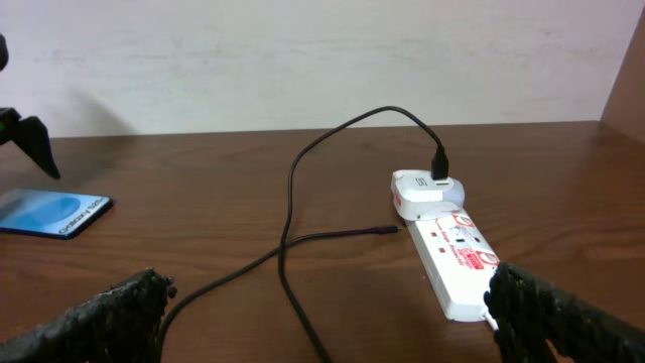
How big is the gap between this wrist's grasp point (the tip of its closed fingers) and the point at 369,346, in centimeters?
18.2

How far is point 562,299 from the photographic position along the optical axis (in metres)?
0.070

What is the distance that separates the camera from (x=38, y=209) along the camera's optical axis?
1.318ft

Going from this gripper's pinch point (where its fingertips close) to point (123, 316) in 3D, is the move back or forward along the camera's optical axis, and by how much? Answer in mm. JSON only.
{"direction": "back", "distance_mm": 20}

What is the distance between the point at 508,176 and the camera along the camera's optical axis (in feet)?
1.466

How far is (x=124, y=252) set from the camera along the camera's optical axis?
1.130 feet

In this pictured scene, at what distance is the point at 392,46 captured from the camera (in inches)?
21.30

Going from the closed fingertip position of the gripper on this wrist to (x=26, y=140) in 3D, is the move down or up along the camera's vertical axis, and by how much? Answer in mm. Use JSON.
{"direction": "up", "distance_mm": 80}

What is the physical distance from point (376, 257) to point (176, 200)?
0.874 ft

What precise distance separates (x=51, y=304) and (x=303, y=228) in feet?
0.796

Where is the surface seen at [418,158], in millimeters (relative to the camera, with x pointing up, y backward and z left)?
(32, -498, -151)

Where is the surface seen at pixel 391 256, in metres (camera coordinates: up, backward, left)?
(-0.077, -0.327, -0.072)

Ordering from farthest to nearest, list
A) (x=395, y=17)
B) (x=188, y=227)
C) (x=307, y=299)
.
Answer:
1. (x=395, y=17)
2. (x=188, y=227)
3. (x=307, y=299)

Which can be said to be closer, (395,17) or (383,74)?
(395,17)

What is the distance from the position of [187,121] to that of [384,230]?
424 millimetres

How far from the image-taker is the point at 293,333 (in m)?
0.259

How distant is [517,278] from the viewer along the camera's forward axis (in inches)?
3.28

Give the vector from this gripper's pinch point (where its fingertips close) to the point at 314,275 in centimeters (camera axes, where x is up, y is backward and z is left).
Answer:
(-5.6, -21.5, 0.4)

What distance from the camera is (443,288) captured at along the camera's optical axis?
27.3 centimetres

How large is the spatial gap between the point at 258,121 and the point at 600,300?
1.712 ft

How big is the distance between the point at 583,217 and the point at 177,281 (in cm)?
44.0

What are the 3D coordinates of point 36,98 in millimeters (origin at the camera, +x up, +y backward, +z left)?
(142, -564, 492)

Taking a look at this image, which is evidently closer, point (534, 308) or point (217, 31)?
point (534, 308)

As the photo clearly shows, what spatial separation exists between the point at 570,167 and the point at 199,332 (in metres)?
0.518

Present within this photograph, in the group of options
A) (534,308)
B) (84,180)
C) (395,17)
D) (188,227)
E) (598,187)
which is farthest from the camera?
(395,17)

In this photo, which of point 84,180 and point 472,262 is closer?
point 472,262

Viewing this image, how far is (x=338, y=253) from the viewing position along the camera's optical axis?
0.334 metres
